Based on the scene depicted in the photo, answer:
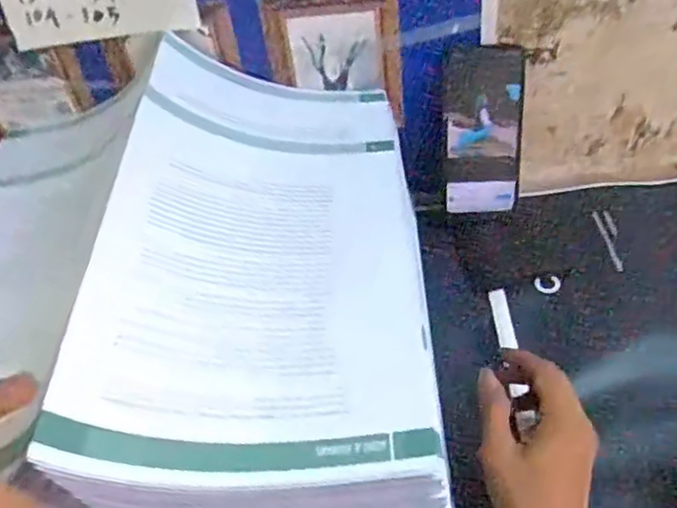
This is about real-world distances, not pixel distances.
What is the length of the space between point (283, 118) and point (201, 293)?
20.9 centimetres

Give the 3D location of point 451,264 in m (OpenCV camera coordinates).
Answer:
(0.111, 0.010, 0.627)

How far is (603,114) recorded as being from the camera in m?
0.653

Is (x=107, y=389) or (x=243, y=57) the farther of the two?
(x=243, y=57)

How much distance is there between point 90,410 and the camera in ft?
1.134

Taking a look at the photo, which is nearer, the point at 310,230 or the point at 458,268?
the point at 310,230

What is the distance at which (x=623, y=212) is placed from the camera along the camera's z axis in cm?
64.3

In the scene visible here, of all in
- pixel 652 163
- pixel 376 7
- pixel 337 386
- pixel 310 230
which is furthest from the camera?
pixel 652 163

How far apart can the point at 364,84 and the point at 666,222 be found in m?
0.327

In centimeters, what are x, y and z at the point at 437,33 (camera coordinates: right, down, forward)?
(9.2, -20.4, 59.3)

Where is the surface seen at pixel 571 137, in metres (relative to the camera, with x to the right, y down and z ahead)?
(0.247, -0.124, 0.671)

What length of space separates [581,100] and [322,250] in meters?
0.348

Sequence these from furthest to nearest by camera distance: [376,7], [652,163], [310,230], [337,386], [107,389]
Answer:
[652,163] > [376,7] > [310,230] > [337,386] > [107,389]

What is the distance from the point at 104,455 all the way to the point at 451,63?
1.465 feet

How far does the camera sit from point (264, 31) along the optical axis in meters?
0.595

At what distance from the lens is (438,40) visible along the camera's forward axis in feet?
1.954

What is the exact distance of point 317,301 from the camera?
43.8cm

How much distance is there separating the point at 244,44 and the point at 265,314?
0.296 meters

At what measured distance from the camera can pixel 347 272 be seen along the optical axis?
0.460 metres

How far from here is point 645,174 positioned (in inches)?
27.13

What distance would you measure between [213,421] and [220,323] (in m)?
0.066

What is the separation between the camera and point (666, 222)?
2.031 ft

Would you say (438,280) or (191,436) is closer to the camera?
(191,436)
